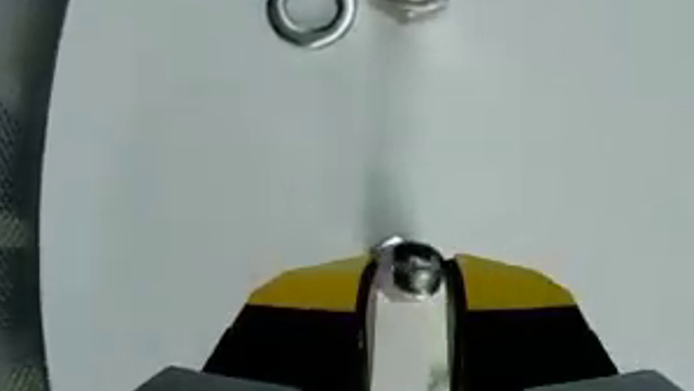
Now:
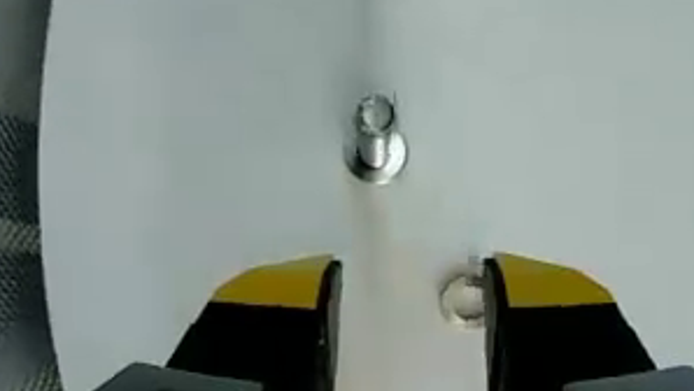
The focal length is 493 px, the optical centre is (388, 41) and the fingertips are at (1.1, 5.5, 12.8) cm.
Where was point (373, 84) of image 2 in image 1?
[390, 184]
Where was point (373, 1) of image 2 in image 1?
[393, 102]
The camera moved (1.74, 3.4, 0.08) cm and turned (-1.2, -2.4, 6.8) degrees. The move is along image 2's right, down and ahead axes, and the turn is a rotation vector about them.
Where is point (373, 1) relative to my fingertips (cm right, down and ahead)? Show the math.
Match in image 1: (393, 102)
Lens distortion: small
Corrected for the turn = (393, 102) rotated by (1.2, 2.4, -6.8) degrees = (420, 89)
Parallax in y = 89 - 1 = 88 px
Pixels from centre = 89 - 41 = 48 px
Depth = (focal length * move down - pixels from centre * move ahead) / parallax = (493 * 3.4 - 48 * 0.08) / 88 = (1676.2 - 3.84) / 88 = 1672.36 / 88 = 19.0 cm
Right of the camera = (x - centre x) * depth / focal length = (373 - 388) * 19.0 / 493 = -0.6 cm
Down from the camera = (y - centre y) * depth / focal length = (1 - 41) * 19.0 / 493 = -1.5 cm
Offset = (right, down, depth) - fingertips = (-0.6, -1.5, 19.0) - (1.1, 5.5, 12.8) = (-1.7, -7.0, 6.2) cm
Would closing now pinch that exact spot? no
